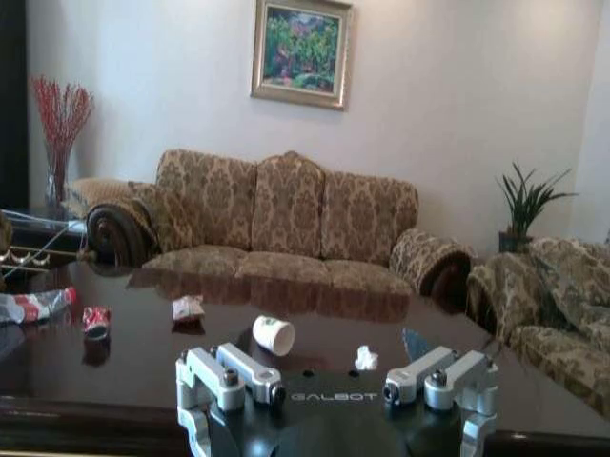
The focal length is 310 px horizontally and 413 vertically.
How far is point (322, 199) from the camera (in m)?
2.452
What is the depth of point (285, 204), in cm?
240.3
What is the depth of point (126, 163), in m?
2.618
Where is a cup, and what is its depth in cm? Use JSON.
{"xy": [274, 333], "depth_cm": 79.3}
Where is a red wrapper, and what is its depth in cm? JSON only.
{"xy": [96, 318], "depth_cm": 75.3}
